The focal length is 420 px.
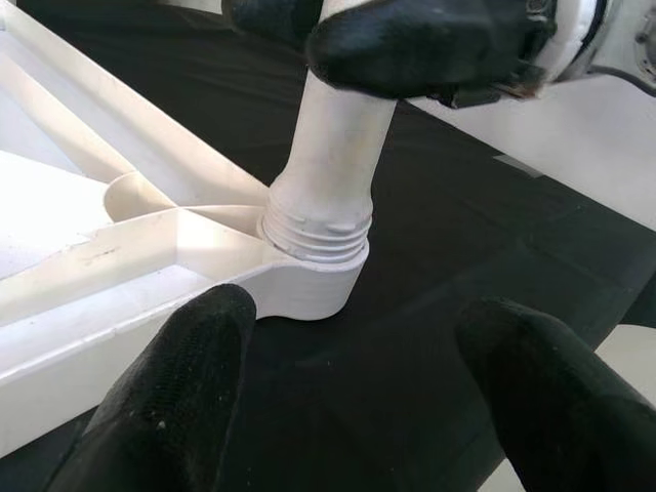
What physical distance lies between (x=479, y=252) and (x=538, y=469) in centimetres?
31.2

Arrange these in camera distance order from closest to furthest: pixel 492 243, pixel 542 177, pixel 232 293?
pixel 232 293, pixel 492 243, pixel 542 177

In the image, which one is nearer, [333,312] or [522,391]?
[522,391]

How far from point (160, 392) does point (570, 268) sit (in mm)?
409

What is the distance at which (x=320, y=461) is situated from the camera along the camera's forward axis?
7.27 inches

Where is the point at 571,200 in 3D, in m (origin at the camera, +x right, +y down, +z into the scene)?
(0.307, -0.056, 0.534)

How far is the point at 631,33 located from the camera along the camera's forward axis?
6.49 inches

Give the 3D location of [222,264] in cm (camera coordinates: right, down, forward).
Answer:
(-5.9, 1.2, 22.9)

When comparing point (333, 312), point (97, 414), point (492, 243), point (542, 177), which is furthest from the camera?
point (542, 177)

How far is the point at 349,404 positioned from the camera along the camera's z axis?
0.212 meters

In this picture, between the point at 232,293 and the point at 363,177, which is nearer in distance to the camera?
the point at 232,293

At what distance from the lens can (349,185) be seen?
20.8 cm

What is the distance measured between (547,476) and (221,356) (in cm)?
6.0

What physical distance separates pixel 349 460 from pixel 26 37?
1.606 feet

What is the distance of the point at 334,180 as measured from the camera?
0.674 feet

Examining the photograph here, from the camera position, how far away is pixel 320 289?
0.772 feet

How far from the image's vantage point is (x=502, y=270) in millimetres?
354

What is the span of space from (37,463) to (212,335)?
133mm

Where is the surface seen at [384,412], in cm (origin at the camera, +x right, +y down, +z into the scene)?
(2.7, 8.7, 21.4)

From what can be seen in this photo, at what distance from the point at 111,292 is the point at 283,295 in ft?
0.286

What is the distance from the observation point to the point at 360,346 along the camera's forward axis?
0.243 m

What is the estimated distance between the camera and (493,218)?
42.8cm

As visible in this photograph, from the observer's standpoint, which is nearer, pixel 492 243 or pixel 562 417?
pixel 562 417
